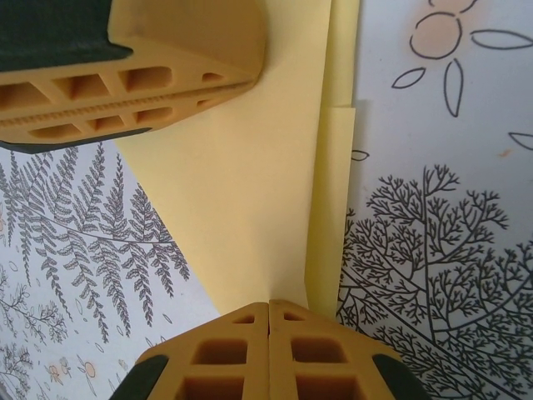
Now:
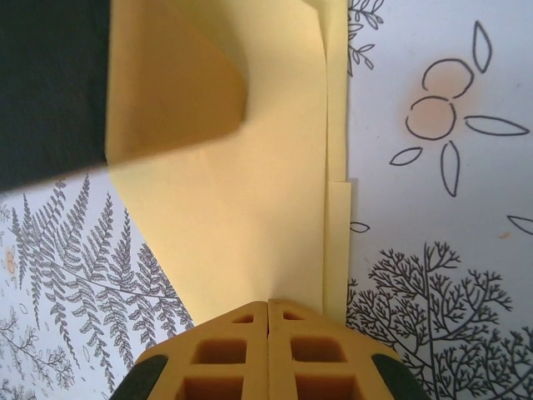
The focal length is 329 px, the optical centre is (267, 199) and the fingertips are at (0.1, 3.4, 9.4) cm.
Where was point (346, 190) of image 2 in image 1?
[350, 116]
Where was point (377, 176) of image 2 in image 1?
[378, 101]
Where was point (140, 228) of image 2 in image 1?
[134, 173]
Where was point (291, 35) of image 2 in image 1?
out of view
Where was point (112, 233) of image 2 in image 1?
[104, 181]
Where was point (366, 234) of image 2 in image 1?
[366, 162]
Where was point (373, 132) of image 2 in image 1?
[376, 55]
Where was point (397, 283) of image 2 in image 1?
[395, 210]
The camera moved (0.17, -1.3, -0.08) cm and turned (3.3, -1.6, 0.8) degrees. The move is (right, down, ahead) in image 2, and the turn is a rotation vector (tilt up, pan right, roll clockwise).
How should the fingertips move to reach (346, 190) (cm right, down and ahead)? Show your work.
Same point in image 1: (350, 116)
Lens distortion: small
Without the rotation = (350, 116) rotated by (-3.3, 1.6, -0.8) degrees = (358, 134)
Shift in y = 134 - 190 = -56 px
Pixels from centre = 134 - 199 = -65 px
Depth = (focal length * move down - pixels from centre * move ahead) / shift = (329 * (-1.3) - (-65) * (-0.08)) / (-56) = (-427.7 - 5.2) / (-56) = -432.9 / (-56) = 7.7 cm
Right of the camera = (x - centre x) * depth / focal length = (346 - 267) * 7.7 / 329 = 1.8 cm
Down from the camera = (y - centre y) * depth / focal length = (190 - 199) * 7.7 / 329 = -0.2 cm
From the fingertips = (right, down, depth) - fingertips = (1.8, -0.2, 7.7) - (0.1, 3.4, 9.4) = (1.7, -3.6, -1.7) cm
If I closed now, would that point be between the fingertips? no
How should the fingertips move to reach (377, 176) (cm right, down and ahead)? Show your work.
Same point in image 1: (378, 101)
Lens distortion: small
Without the rotation = (378, 101) rotated by (-3.3, 1.6, -0.8) degrees = (385, 119)
Shift in y = 119 - 176 = -57 px
Pixels from centre = 119 - 199 = -80 px
Depth = (focal length * move down - pixels from centre * move ahead) / shift = (329 * (-1.3) - (-80) * (-0.08)) / (-57) = (-427.7 - 6.4) / (-57) = -434.1 / (-57) = 7.6 cm
Right of the camera = (x - centre x) * depth / focal length = (377 - 267) * 7.6 / 329 = 2.5 cm
Down from the camera = (y - centre y) * depth / focal length = (176 - 199) * 7.6 / 329 = -0.5 cm
From the fingertips = (right, down, depth) - fingertips = (2.5, -0.5, 7.6) - (0.1, 3.4, 9.4) = (2.4, -3.9, -1.8) cm
If I closed now, would that point be between the fingertips? no
